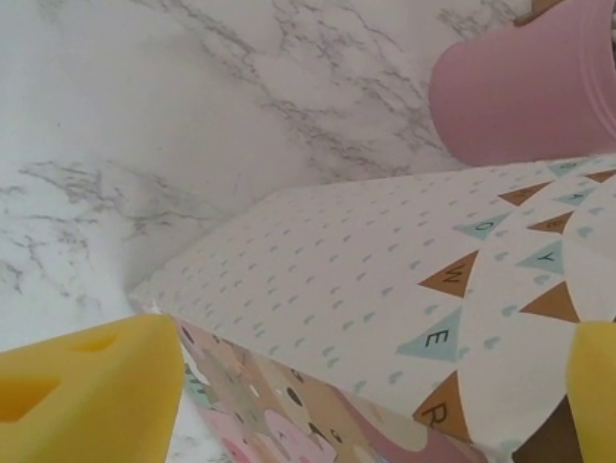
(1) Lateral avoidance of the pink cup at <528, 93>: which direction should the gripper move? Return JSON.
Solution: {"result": "left"}
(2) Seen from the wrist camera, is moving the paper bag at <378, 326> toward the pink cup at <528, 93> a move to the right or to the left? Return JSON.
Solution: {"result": "right"}
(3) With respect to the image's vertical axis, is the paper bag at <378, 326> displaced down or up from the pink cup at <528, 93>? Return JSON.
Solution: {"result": "down"}
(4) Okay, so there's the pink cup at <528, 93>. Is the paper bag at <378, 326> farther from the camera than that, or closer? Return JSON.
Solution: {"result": "closer"}
